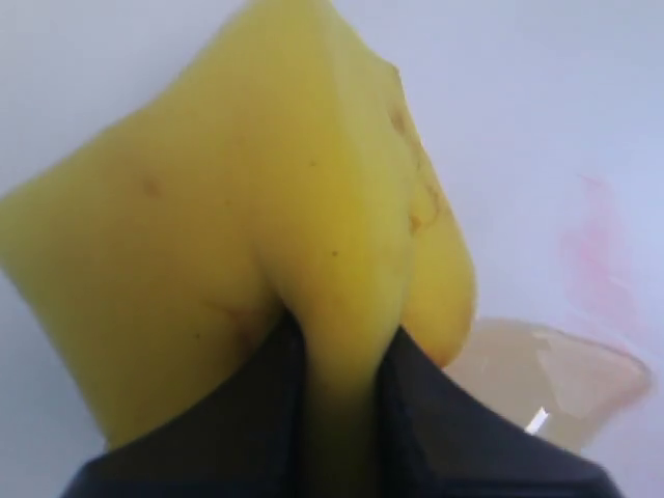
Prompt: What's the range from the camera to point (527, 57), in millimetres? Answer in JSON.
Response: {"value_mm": 188}

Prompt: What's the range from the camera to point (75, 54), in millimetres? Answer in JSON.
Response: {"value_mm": 211}

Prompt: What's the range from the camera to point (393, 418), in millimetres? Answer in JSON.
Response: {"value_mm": 73}

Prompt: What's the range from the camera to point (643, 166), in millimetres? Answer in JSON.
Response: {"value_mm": 182}

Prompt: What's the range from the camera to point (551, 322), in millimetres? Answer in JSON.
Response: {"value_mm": 187}

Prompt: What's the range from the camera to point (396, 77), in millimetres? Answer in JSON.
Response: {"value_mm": 193}

